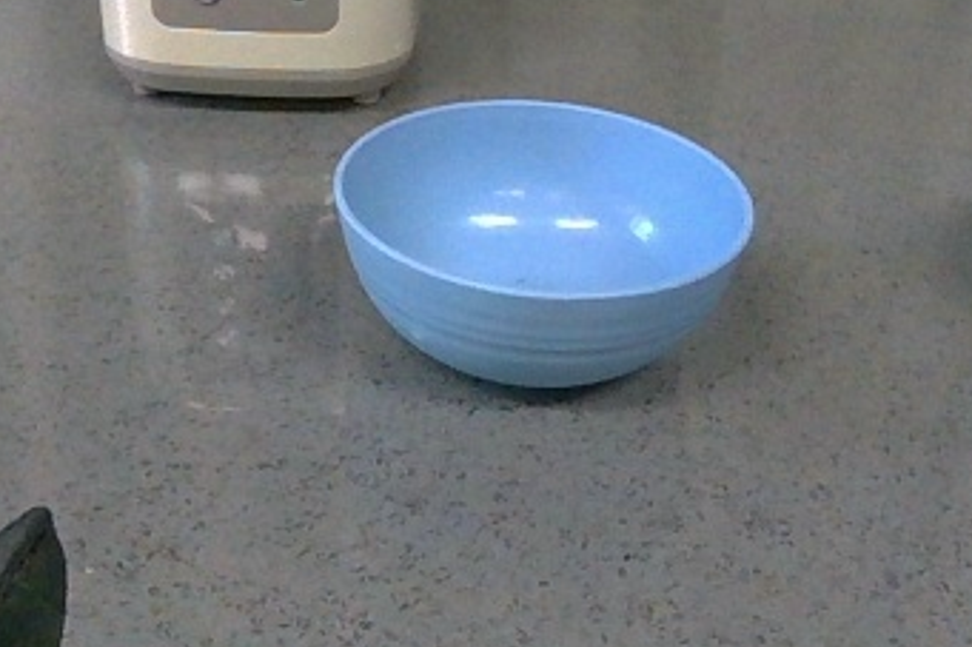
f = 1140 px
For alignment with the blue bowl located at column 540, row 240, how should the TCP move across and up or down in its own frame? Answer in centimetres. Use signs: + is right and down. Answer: [3.7, 12.3]
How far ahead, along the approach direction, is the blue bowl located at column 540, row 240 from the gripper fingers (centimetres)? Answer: 31.2
